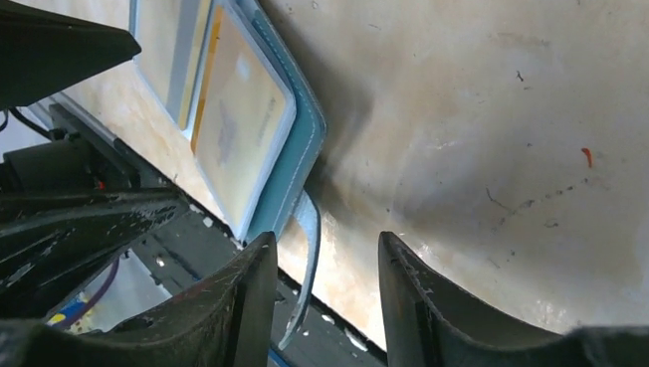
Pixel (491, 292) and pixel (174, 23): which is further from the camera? Pixel (174, 23)
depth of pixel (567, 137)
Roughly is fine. About 102 mm
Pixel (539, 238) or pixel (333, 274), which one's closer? Pixel (539, 238)
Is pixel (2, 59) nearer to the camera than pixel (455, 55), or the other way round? Pixel (455, 55)
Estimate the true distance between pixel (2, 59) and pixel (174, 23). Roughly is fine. About 70 mm
